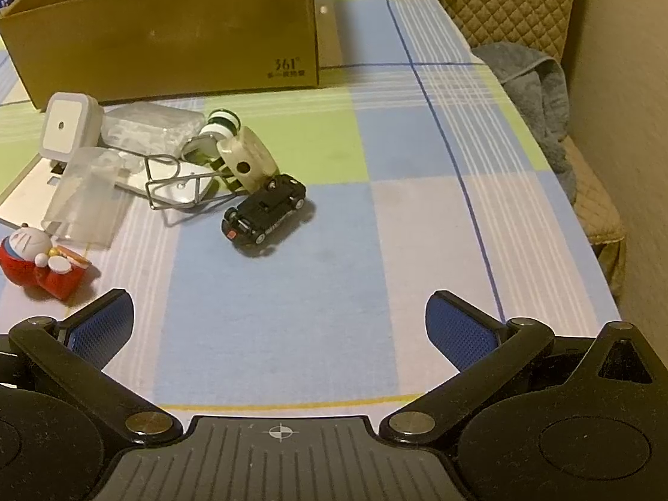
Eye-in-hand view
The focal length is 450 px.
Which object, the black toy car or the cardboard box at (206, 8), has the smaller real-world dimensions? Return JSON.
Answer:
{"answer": "black toy car"}
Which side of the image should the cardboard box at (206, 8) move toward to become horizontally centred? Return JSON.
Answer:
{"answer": "right"}
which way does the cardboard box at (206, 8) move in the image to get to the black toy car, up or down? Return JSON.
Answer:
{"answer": "down"}
